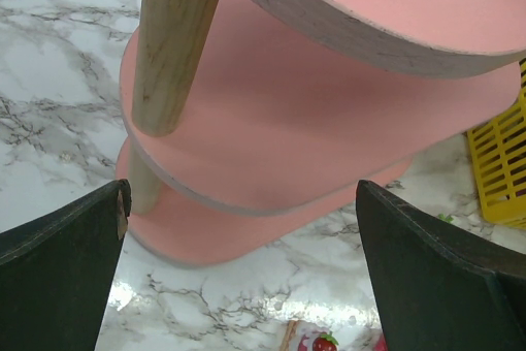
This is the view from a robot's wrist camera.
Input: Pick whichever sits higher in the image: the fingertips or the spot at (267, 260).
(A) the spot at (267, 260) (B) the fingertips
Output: B
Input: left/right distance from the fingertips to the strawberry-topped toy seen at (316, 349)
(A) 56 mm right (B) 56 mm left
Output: A
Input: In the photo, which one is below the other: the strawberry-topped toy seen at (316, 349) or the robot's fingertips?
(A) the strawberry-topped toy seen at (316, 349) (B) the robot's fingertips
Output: A
